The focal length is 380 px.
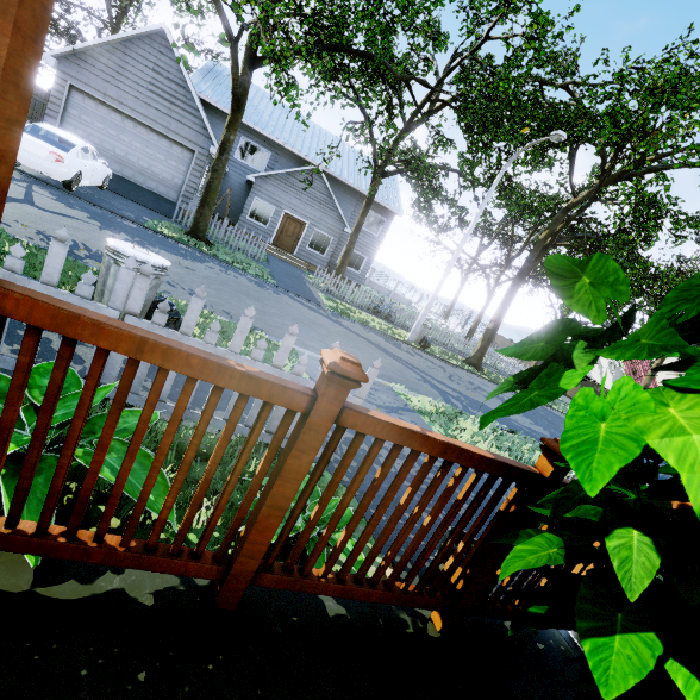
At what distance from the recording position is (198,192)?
752 inches

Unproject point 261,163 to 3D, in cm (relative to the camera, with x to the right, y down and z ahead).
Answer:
(-581, -1213, 2503)

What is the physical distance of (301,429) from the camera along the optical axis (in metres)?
1.26

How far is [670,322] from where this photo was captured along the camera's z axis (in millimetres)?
1066

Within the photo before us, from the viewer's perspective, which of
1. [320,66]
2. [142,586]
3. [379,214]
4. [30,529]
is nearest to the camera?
[30,529]

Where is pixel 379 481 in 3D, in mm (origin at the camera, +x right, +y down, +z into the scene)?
(110, 504, 1449)

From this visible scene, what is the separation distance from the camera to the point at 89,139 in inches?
634

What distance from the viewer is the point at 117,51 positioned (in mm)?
15330

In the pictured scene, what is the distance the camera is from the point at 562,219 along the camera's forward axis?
17153mm

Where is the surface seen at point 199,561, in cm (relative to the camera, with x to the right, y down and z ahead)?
(-55, 77, 136)

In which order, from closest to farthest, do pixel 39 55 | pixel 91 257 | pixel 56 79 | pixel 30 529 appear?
pixel 39 55
pixel 30 529
pixel 91 257
pixel 56 79

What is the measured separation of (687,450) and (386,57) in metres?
21.5

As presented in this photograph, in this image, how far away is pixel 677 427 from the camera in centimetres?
80

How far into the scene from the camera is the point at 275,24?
10744 millimetres

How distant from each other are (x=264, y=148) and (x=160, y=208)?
441 inches

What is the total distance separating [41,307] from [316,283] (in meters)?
17.9

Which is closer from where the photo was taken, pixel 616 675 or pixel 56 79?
pixel 616 675

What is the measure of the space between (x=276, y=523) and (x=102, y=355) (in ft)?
2.64

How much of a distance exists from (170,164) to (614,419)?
20.2m

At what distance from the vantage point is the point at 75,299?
2.54 meters

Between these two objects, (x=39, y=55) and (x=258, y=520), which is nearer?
(x=39, y=55)

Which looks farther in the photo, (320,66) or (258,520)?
(320,66)

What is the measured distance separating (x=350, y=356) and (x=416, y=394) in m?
7.77
